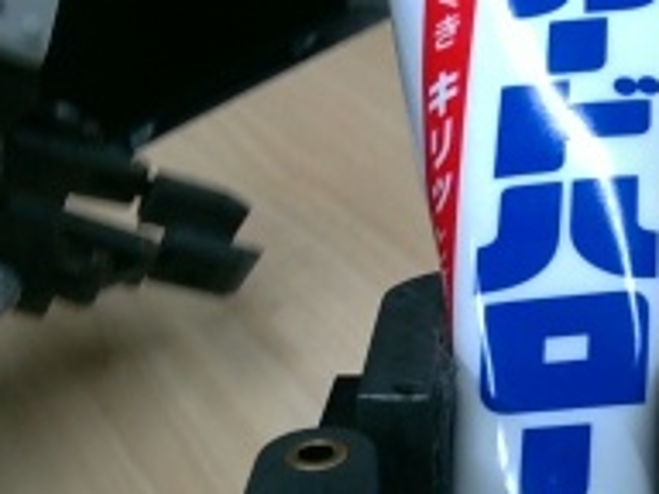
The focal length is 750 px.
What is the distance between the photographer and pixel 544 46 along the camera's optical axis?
0.272 ft

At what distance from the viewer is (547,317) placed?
0.078m

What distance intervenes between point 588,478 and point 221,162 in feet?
1.208

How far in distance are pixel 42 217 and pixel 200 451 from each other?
0.101m

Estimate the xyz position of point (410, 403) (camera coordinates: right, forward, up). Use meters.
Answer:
(0.008, 0.071, -0.015)

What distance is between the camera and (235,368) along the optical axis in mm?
316

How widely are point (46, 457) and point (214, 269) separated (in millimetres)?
99

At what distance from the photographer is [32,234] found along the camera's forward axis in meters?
0.264

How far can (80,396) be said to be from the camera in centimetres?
32.9

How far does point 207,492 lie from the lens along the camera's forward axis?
0.912ft

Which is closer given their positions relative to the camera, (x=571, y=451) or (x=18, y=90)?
(x=571, y=451)

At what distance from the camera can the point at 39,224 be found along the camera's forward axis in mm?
264

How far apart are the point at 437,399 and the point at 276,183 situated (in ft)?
1.088

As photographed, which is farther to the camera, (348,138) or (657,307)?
(348,138)

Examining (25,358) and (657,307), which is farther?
(25,358)

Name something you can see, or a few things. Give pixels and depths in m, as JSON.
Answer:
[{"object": "tube", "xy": [554, 186], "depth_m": 0.080}]

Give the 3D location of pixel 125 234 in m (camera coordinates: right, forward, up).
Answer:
(-0.070, 0.282, 0.004)

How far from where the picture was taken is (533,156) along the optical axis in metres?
0.082
